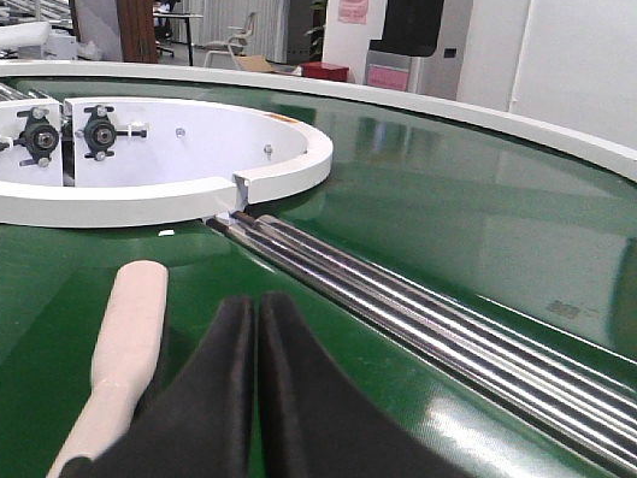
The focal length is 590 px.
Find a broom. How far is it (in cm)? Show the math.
Position in the image: (125, 341)
Opposite edges: (91, 374), (143, 393)
Span in the image = √((143 - 91)² + (393 - 374)²) = 55 px
Real span ≈ 3.0 cm
Depth = focal length × real span / span in the image = 590 × 3.0 / 55 = 32.2 cm
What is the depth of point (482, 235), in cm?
70.2
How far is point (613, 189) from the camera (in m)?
0.91
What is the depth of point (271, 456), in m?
0.10
